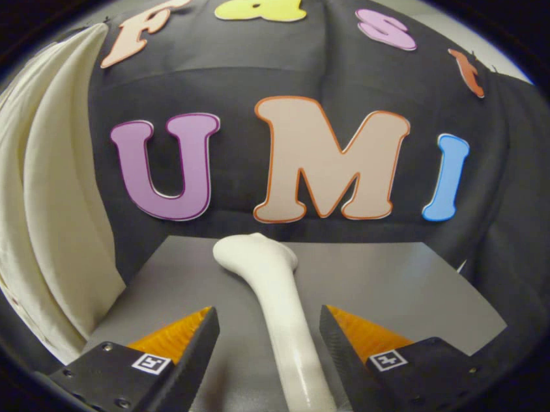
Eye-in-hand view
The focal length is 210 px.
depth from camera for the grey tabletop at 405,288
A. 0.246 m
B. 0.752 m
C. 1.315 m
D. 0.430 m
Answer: A
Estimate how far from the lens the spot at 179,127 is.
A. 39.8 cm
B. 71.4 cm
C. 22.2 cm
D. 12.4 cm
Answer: A
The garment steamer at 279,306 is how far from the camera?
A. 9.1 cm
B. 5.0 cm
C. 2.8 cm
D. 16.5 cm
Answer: D
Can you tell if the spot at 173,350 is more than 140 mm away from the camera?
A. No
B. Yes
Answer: A
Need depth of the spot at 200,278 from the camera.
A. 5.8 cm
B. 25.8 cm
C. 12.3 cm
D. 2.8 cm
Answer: B
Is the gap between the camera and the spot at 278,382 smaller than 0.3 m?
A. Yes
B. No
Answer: A
